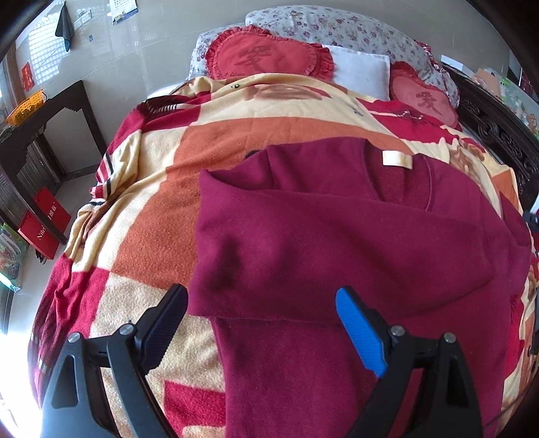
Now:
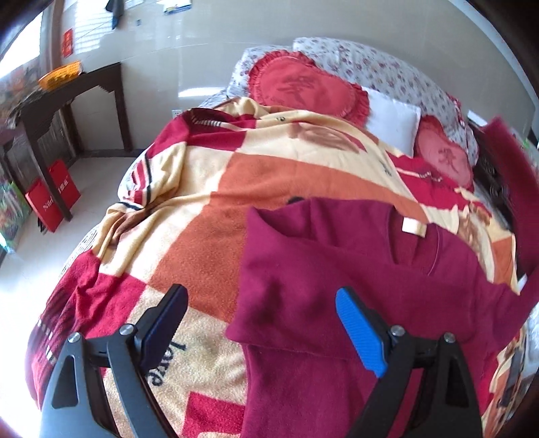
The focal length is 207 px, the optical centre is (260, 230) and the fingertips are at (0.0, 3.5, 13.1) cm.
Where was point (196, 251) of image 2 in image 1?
[152, 227]
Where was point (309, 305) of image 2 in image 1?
[276, 261]
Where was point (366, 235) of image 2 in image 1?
[340, 175]
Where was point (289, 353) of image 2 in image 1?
[263, 323]
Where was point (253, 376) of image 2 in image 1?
[224, 356]
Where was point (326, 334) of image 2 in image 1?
[305, 294]
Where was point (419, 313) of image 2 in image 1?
[423, 256]
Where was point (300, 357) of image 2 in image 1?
[278, 327]
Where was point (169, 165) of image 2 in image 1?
[127, 155]
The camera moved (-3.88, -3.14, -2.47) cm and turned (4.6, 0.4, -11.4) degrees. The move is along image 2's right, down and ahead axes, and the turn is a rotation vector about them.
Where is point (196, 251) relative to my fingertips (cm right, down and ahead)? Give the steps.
In image 1: (152, 227)
Lens distortion: too large to triangulate
Depth by eye ≈ 21.1 cm
Right of the camera ≈ -6.8 cm
Down from the camera ≈ 2.2 cm
Offset = (right, down, depth) - fingertips = (-6.8, 2.2, 21.1) - (0.0, 3.5, 13.1) = (-6.8, -1.3, 8.0) cm
Between the fingers? no
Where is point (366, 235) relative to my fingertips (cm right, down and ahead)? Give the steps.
In image 1: (340, 175)
Lens distortion: too large to triangulate
Depth by eye ≈ 23.6 cm
Right of the camera ≈ 13.3 cm
Down from the camera ≈ 0.6 cm
Offset = (right, down, depth) - fingertips = (13.3, 0.6, 23.6) - (0.0, 3.5, 13.1) = (13.3, -2.9, 10.5) cm
Between the fingers? no
